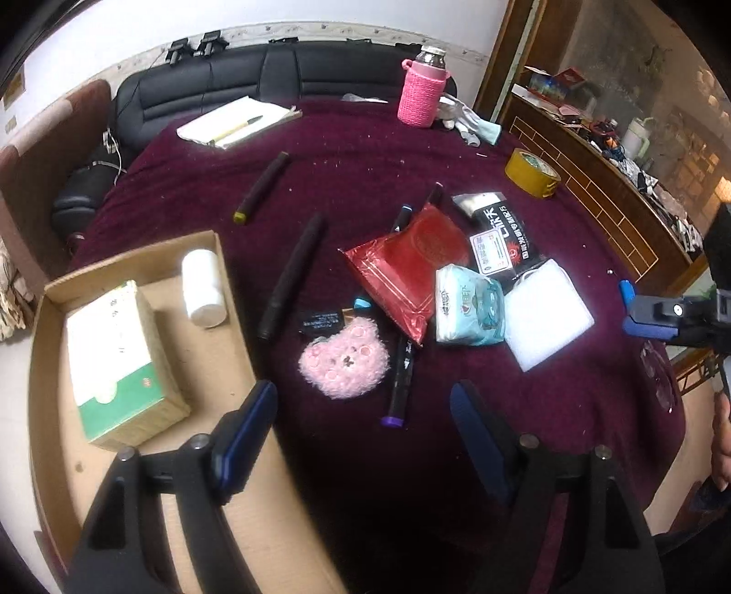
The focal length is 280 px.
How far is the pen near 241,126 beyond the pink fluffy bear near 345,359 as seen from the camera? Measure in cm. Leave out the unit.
21.2
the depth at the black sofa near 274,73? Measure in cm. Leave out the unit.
91.9
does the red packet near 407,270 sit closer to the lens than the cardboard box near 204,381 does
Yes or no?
No.
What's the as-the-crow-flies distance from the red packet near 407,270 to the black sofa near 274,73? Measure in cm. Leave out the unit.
135.5
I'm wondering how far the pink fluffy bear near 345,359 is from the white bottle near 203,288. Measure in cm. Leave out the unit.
11.3
